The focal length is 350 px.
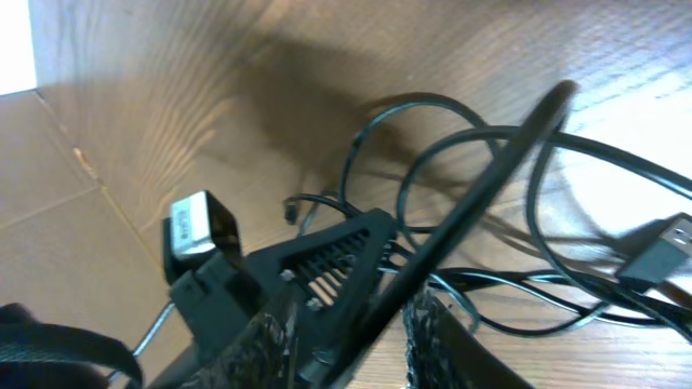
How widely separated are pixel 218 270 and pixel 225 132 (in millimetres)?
218

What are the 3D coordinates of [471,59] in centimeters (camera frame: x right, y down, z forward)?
(6.8, -7.0, 18.3)

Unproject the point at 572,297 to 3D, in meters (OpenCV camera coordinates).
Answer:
(0.139, 0.063, 0.210)

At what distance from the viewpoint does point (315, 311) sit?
0.521 ft

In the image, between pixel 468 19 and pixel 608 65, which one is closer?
pixel 608 65

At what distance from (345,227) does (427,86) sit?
0.310ft

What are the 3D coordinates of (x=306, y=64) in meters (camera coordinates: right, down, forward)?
(-0.026, -0.091, 0.248)

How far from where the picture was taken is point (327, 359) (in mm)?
146

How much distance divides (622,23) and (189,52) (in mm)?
318

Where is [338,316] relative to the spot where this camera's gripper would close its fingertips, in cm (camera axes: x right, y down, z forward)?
(-0.2, 2.0, 6.1)

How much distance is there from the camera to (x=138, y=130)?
462 mm

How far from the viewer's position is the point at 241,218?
0.405m

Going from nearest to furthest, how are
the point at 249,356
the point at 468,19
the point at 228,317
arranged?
the point at 249,356 → the point at 228,317 → the point at 468,19

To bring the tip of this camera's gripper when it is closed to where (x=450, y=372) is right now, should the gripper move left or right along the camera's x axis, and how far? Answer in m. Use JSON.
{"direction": "right", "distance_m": 0.019}

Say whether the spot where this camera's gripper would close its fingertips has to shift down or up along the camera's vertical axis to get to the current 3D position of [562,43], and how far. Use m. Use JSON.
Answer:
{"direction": "up", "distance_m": 0.103}

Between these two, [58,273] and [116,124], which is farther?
[58,273]

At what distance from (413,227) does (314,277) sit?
0.104 m

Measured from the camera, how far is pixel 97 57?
439 millimetres

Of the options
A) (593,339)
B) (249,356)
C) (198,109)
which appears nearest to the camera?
(249,356)

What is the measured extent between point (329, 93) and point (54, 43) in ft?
1.633

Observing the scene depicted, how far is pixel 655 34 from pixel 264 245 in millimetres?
361

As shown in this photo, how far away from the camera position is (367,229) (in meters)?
0.189

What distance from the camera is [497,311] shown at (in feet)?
0.814

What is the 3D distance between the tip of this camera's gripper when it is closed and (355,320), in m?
0.066

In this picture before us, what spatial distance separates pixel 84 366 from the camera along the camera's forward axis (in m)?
0.154

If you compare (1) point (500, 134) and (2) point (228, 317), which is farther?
(1) point (500, 134)

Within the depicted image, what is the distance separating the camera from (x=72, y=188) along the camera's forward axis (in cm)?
65.4
